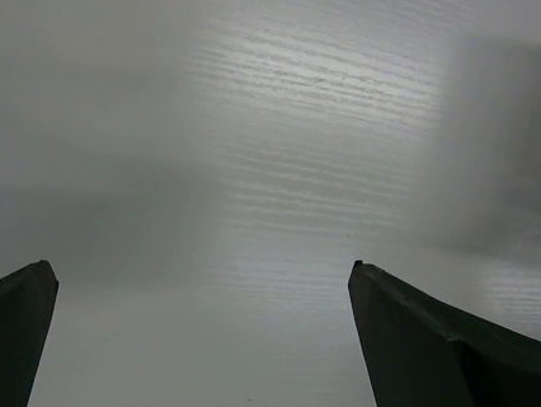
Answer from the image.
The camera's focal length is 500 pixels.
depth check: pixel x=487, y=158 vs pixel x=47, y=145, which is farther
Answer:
Between pixel x=487, y=158 and pixel x=47, y=145, the more distant from the lens is pixel x=487, y=158.
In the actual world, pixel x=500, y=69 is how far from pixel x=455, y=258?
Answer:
The 3D distance between pixel x=500, y=69 and pixel x=455, y=258 comes to 9.9 cm.
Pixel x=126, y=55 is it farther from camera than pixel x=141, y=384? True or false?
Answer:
False
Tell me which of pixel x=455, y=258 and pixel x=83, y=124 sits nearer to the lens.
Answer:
Between pixel x=455, y=258 and pixel x=83, y=124, the lens is nearest to pixel x=83, y=124.
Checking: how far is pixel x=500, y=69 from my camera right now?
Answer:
Relative to the camera, pixel x=500, y=69 sits at a depth of 25.1 cm.
